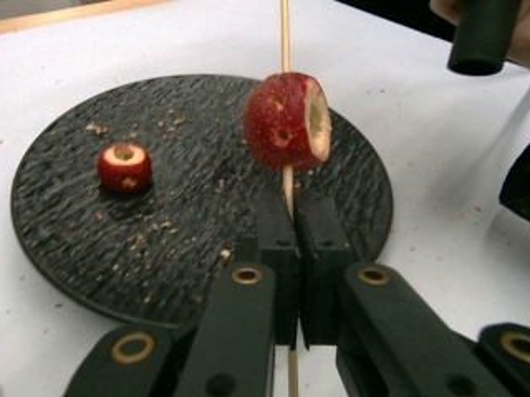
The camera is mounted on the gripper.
Operator: If the round black slate plate seen at (x=126, y=250) had to go to where the red cored fruit seen at (x=287, y=111) is, what would the move be in the camera's left/right, up/down and forward/back directions?
Robot: 2.6 inches to the right, 1.8 inches up, 3.5 inches back.
Operator: Does the red cored fruit seen at (x=287, y=111) measure under 0.37 inches across? Yes or no?
Robot: No.
